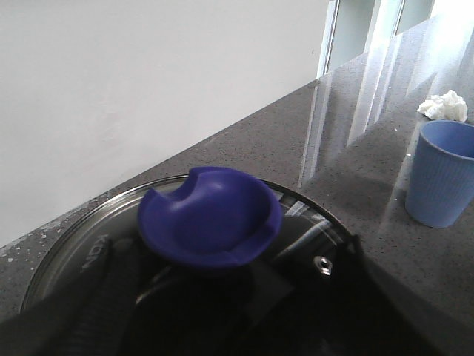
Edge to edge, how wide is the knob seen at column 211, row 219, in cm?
roughly 6.3 cm
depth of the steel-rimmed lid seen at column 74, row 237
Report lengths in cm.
roughly 21.6 cm
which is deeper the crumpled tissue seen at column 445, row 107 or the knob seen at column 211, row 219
the crumpled tissue
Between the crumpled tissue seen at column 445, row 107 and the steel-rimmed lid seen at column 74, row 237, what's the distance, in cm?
roughly 62.0 cm
